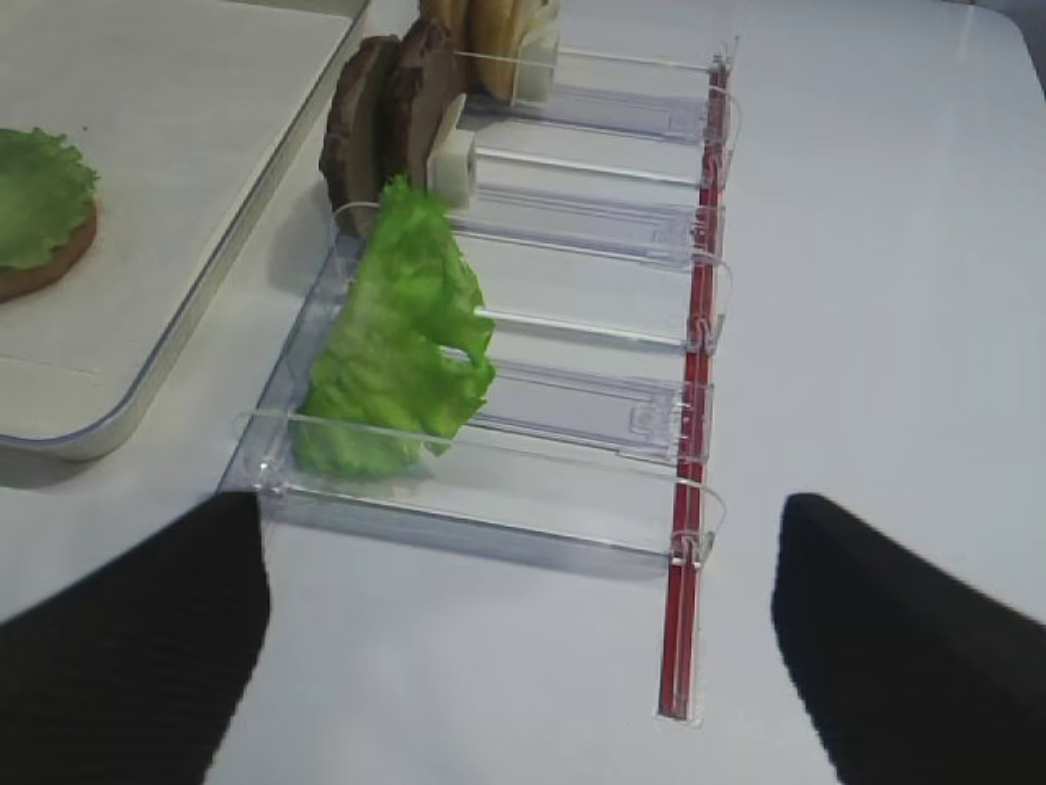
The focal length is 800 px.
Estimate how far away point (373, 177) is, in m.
0.358
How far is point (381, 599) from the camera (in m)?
0.294
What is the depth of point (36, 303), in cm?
37.1
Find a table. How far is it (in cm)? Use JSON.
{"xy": [883, 327], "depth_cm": 38.2}
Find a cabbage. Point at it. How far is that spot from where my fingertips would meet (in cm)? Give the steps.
Where the fingertips would meet: at (526, 588), depth: about 11.9 cm
Cabbage: at (397, 334), depth: about 29.1 cm
Forward = object depth - fingertip depth = 29.1 - 11.9 = 17.2 cm
Right of the fingertips: about -4.7 cm
Down from the fingertips: about -4.5 cm
Total distance = sqrt(forward^2 + right^2 + down^2) = sqrt(17.2^2 + (-4.7)^2 + (-4.5)^2) = 18.4 cm
